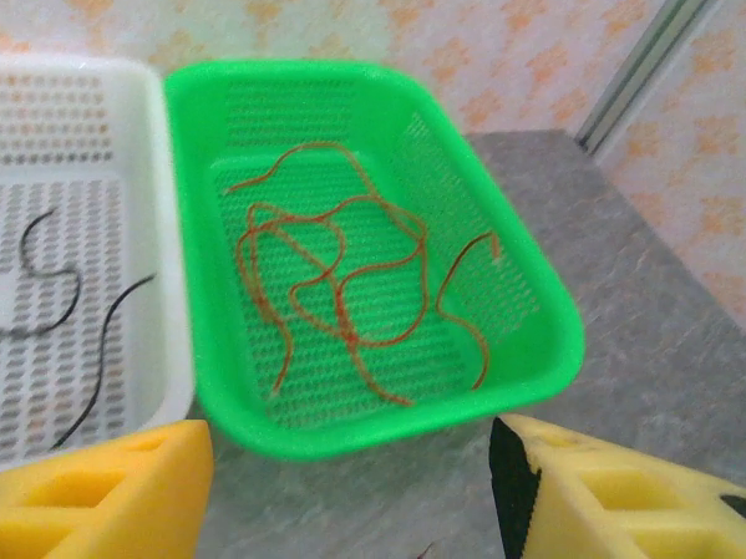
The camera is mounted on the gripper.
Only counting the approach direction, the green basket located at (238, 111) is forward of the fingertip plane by 43.2 cm.
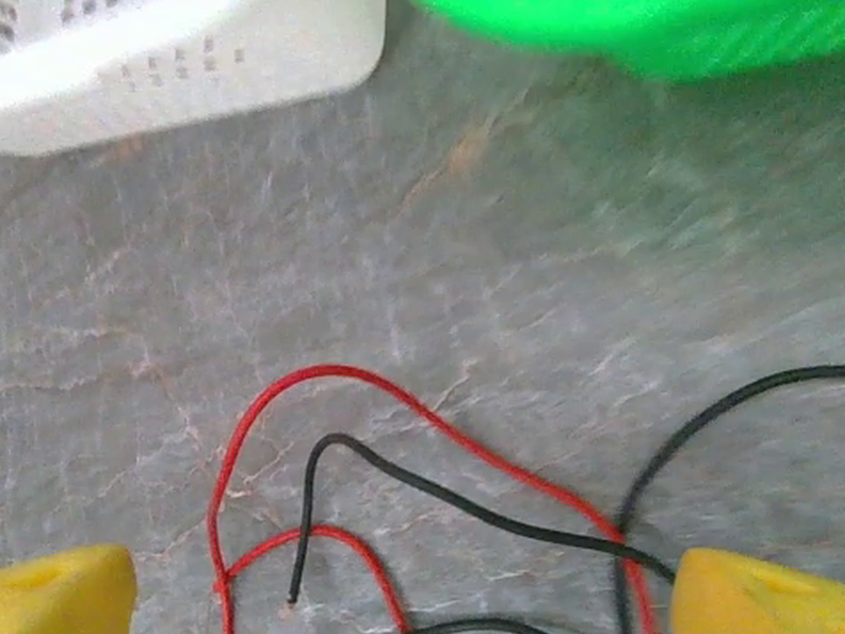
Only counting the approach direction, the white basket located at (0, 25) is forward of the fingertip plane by 28.2 cm.
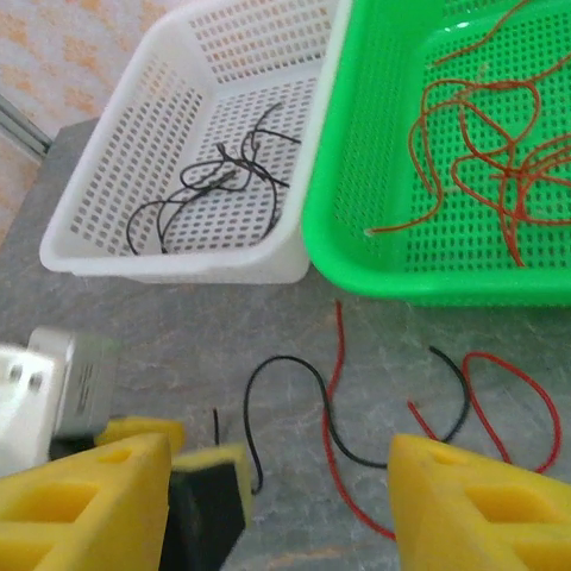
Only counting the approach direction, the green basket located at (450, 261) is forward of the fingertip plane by 25.3 cm.
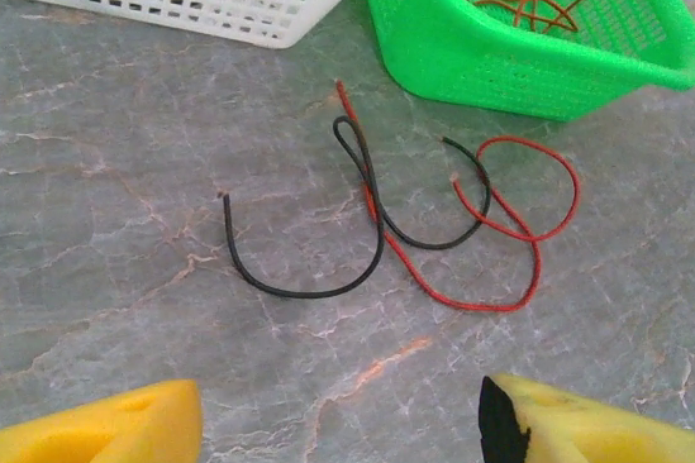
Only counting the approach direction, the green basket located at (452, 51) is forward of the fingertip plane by 25.3 cm.
